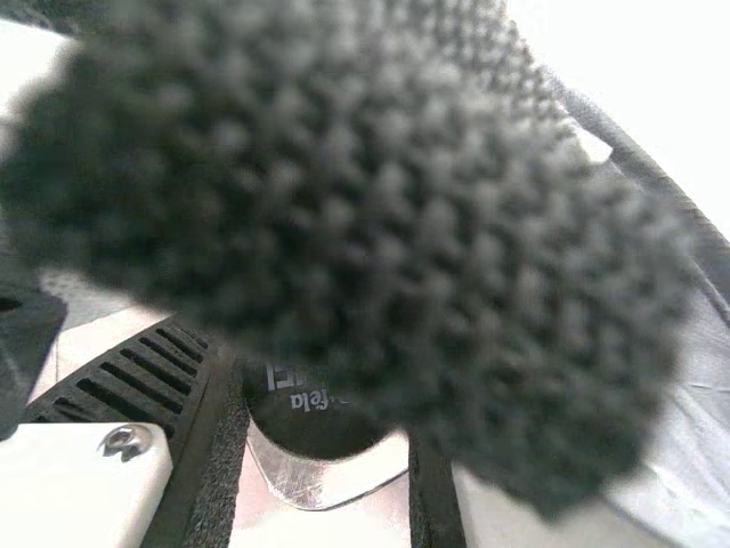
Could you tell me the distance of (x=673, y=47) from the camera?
0.895ft

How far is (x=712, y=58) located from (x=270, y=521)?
362 mm

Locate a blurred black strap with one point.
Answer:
(342, 218)

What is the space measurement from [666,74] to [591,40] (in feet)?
0.19

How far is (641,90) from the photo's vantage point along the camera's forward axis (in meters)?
0.31

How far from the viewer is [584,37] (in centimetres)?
31.6

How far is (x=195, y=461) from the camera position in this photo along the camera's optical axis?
0.07m

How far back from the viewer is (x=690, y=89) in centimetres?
28.1

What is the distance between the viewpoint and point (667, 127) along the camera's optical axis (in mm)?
305

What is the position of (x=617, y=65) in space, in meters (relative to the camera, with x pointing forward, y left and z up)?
(0.310, -0.176, 0.145)

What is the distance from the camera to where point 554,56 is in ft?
1.14

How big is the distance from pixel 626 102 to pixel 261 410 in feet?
1.12

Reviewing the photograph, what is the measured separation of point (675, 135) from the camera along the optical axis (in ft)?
0.99

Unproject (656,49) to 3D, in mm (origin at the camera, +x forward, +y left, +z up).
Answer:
(282, -185, 142)

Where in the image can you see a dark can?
(314, 411)
